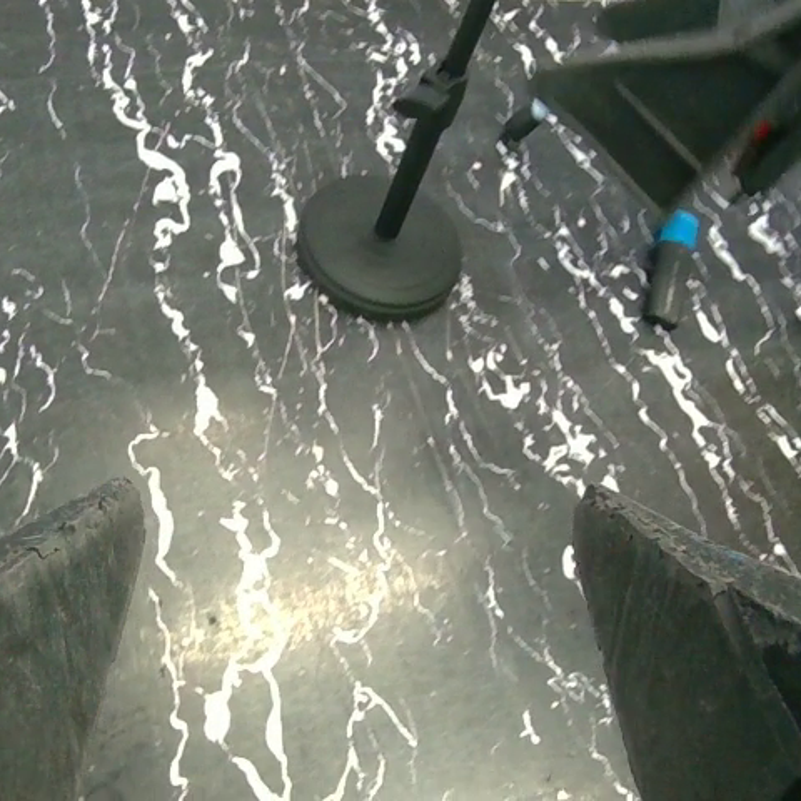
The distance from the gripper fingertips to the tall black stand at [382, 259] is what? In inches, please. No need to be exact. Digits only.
13

